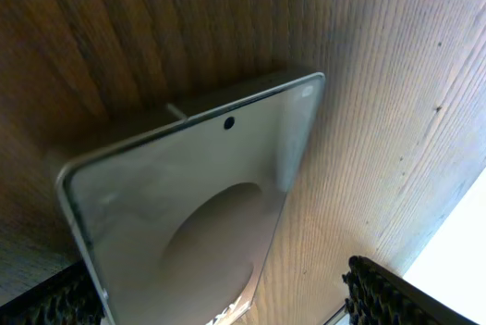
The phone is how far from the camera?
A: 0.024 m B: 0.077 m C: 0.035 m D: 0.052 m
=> B: 0.077 m
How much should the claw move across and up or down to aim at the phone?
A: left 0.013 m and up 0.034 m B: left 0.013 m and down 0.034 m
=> A: left 0.013 m and up 0.034 m
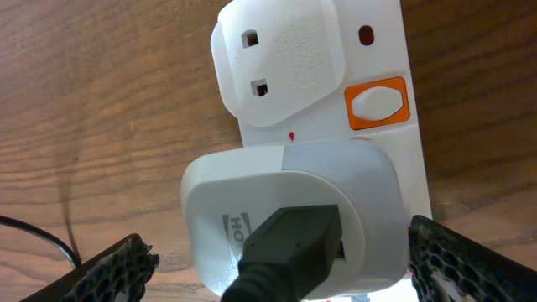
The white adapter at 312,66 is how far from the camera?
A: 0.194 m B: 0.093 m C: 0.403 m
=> B: 0.093 m
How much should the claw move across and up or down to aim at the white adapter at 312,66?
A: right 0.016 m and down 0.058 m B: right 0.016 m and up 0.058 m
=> B: right 0.016 m and up 0.058 m
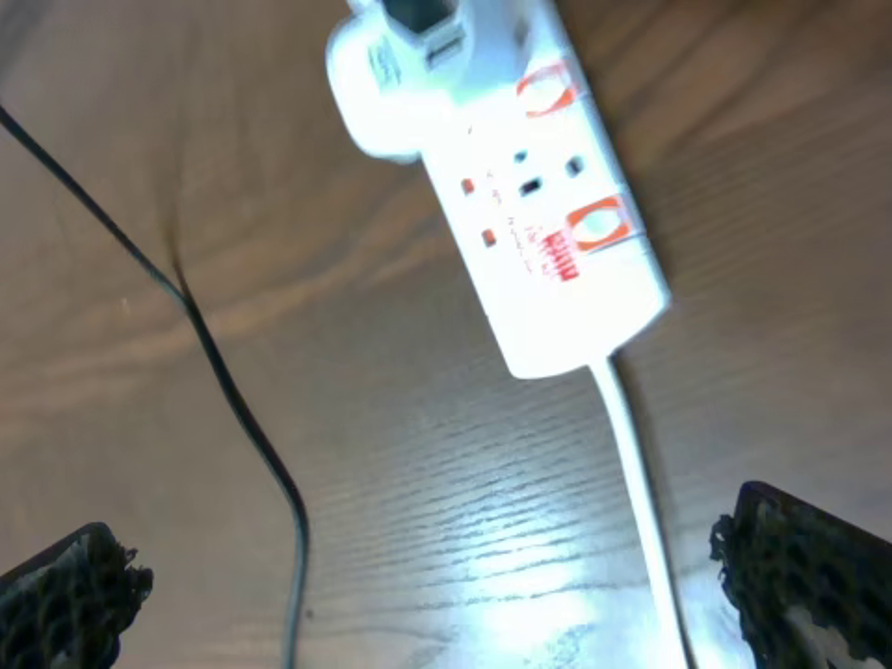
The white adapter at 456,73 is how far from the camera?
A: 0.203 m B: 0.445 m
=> A: 0.203 m
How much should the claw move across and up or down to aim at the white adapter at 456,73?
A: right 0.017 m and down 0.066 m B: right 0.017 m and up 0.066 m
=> B: right 0.017 m and up 0.066 m
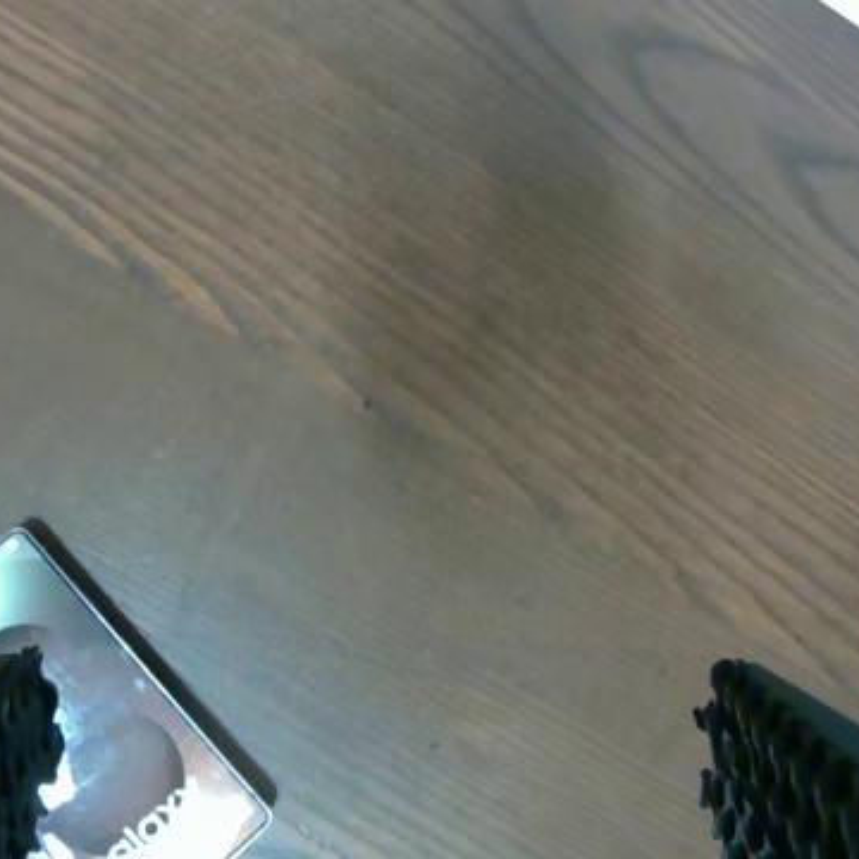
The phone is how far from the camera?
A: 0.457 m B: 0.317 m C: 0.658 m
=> B: 0.317 m
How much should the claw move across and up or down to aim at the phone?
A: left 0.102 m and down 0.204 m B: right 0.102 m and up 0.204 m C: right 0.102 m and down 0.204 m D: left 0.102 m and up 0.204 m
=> A: left 0.102 m and down 0.204 m
